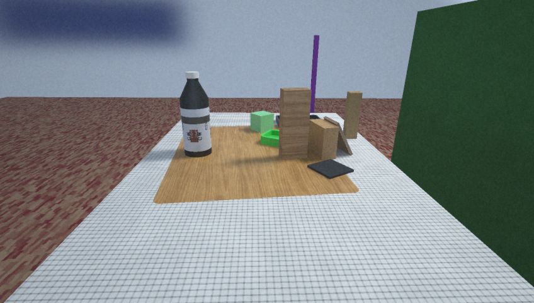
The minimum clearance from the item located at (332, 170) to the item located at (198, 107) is 24.4 cm.
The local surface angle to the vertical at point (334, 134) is 0°.
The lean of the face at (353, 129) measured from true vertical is 0°.
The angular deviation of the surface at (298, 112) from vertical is 0°.
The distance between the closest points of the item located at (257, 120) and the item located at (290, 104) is 19.2 cm.
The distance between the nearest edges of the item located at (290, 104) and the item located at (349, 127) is 18.4 cm.
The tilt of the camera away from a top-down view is 69°.
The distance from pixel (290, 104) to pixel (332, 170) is 17.2 cm.
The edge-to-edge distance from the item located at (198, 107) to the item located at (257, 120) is 19.7 cm.
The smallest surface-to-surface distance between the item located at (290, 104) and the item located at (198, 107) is 16.9 cm.
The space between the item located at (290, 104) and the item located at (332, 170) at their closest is 4.0 cm.
